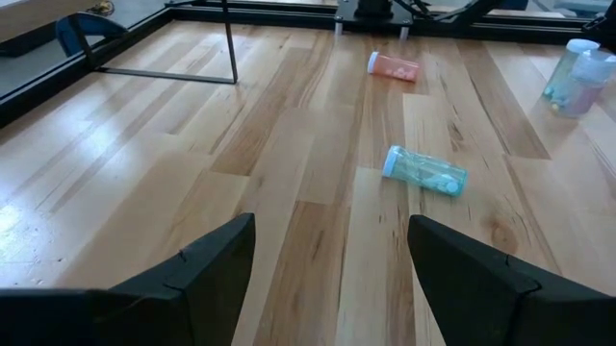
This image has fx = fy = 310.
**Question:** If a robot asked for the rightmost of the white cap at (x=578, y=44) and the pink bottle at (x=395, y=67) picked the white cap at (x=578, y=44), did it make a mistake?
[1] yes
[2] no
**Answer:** [2] no

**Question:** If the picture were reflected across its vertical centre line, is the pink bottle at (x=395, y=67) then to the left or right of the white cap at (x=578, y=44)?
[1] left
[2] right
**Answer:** [2] right

